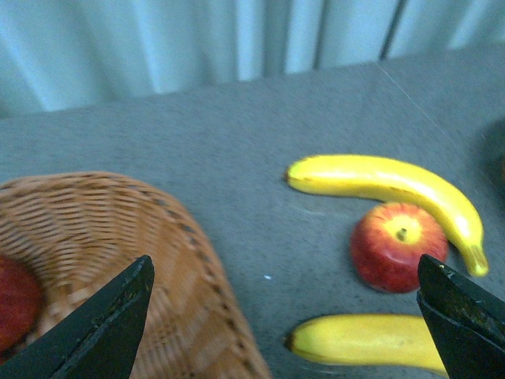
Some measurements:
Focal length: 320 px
(1) If the gripper needs to retreat from the apple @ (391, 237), does it go left or right from the camera's viewpoint?
a. right
b. left
Solution: b. left
(2) To shove the apple toward the middle of the image, which side of it do you press on, right or left?
a. left
b. right
Solution: b. right
(3) Is it true that the long yellow banana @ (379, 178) is anywhere but the right half of the image?
a. yes
b. no
Solution: b. no
(4) To place a caption next to the long yellow banana inside the gap between the long yellow banana and the gripper, should it sit to the right or left of the long yellow banana?
a. left
b. right
Solution: a. left
